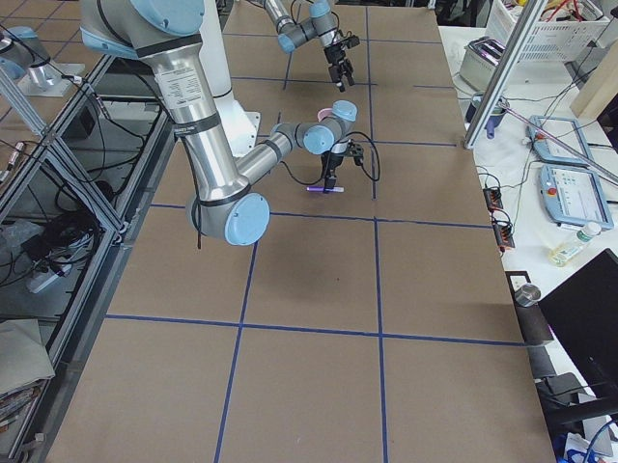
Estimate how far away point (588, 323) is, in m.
0.842
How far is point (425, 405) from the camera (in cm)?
90.6
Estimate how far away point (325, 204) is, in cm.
127.6
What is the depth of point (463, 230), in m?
1.218
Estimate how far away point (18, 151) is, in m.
1.444
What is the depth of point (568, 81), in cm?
184.7
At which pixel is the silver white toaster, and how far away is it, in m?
(482, 56), 1.772 m
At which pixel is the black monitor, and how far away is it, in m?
(580, 314), 0.860 m
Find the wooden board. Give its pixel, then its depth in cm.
(600, 87), 159.4 cm
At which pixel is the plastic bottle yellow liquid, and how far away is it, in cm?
(562, 253), 120.7 cm
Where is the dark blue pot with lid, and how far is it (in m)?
(496, 120), 1.647 m
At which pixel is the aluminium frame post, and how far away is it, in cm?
(500, 89), 120.2 cm
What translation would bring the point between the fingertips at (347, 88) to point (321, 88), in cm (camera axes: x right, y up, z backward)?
-9.5, 10.0, -26.0
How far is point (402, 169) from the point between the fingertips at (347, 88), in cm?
39.5
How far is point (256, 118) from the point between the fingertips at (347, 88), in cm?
40.3
